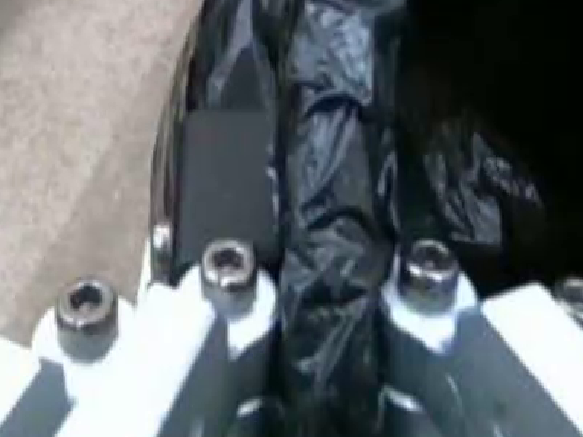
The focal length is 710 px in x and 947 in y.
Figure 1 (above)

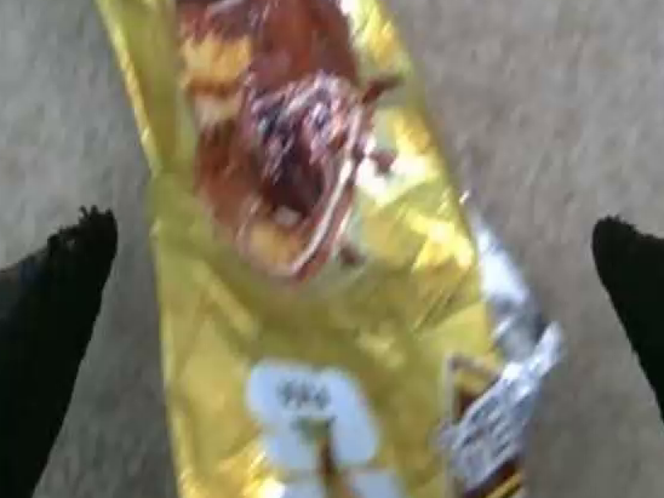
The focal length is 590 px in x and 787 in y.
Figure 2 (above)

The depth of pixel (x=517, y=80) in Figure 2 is 147 millimeters.
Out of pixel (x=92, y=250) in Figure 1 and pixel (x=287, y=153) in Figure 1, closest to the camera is pixel (x=287, y=153) in Figure 1.
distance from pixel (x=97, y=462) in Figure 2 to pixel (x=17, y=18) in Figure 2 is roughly 83 millimeters
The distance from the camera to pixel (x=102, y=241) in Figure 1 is 509 millimeters.
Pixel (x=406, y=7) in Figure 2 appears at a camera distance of 148 millimeters.
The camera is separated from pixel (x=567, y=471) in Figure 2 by 134 millimeters.
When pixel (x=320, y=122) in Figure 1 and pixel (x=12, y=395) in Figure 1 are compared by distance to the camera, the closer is pixel (x=12, y=395) in Figure 1.
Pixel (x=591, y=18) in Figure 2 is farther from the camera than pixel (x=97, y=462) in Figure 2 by 32 millimeters.
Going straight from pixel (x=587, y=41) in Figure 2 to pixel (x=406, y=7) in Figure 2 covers 48 millimeters.
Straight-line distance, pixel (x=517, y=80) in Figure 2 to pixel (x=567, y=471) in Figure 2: 70 millimeters.
